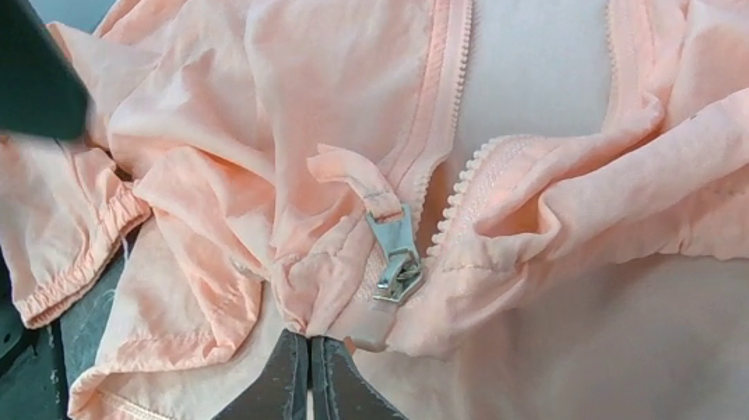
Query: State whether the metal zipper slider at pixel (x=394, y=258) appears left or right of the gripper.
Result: Right
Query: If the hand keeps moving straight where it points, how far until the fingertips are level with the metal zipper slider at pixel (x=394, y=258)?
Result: 7 mm
